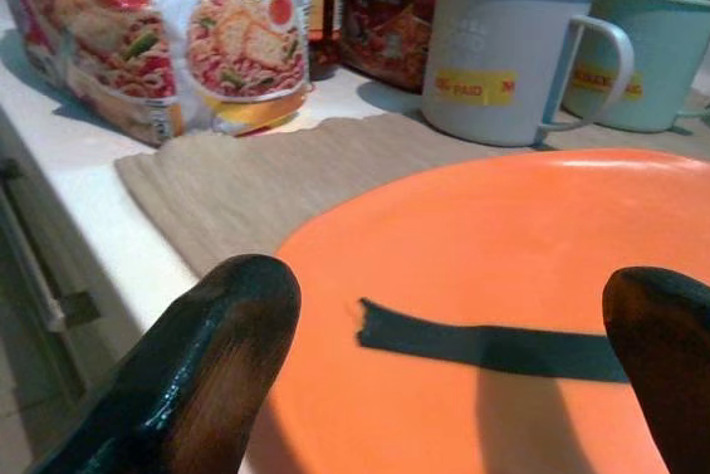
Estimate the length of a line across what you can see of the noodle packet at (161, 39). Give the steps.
Real size ≈ 13.4 cm
Edge pixels: (27, 39), (307, 39)
Size in pixels = 307 - 27 = 280 px
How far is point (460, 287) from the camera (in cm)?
15.6
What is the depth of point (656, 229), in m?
0.205
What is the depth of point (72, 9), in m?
0.198
